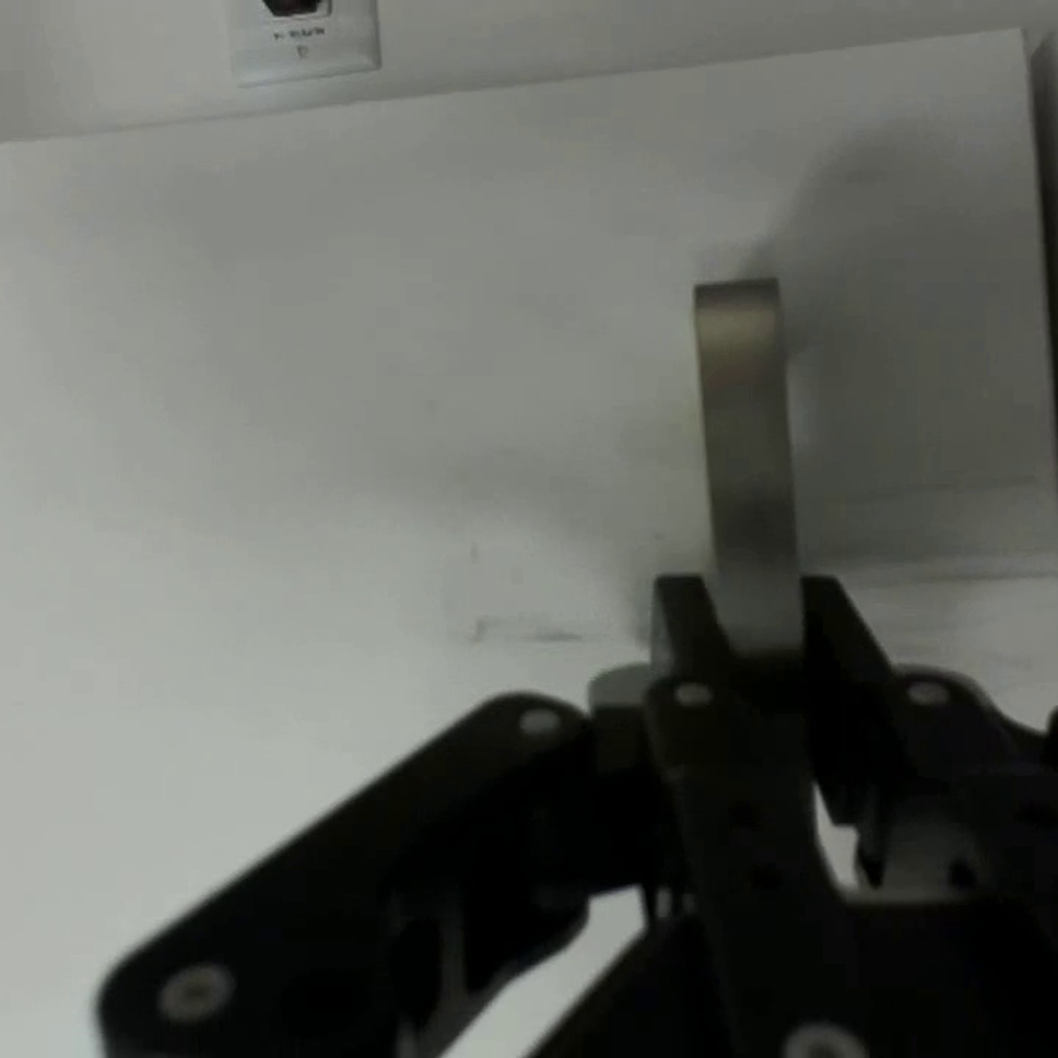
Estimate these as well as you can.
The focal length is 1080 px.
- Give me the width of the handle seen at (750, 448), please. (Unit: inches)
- 0.5 inches
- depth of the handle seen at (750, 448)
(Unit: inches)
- 5.9 inches
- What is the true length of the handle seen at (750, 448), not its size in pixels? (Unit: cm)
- 5.1 centimetres
